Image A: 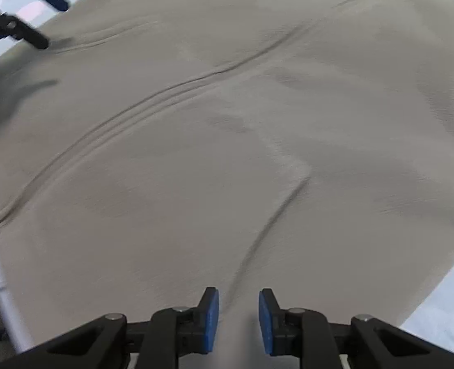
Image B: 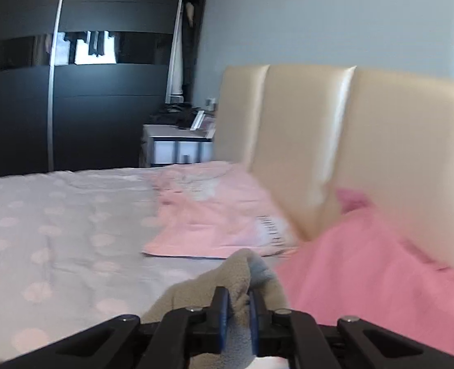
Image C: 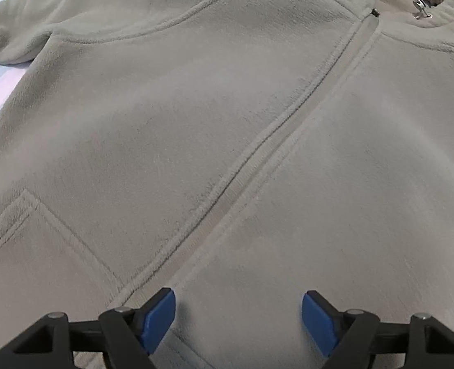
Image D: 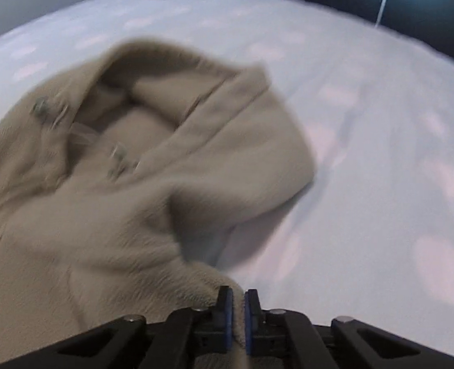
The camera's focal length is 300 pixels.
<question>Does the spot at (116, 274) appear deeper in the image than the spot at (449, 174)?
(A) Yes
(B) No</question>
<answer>(B)</answer>
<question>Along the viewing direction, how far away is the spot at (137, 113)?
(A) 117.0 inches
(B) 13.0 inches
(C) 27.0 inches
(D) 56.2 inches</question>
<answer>(B)</answer>
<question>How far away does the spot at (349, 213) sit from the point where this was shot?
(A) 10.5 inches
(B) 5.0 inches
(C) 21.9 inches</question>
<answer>(A)</answer>
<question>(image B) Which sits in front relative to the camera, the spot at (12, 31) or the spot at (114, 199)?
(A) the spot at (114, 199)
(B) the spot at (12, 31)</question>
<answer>(A)</answer>
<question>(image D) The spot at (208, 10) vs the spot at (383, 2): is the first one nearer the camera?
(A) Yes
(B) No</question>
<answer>(A)</answer>
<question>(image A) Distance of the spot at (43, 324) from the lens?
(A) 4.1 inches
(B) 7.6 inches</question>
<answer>(B)</answer>
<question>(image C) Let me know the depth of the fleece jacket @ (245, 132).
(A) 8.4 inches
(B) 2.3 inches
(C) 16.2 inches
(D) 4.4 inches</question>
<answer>(A)</answer>
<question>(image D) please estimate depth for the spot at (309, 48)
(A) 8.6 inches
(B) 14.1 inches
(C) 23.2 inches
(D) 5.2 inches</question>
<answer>(C)</answer>
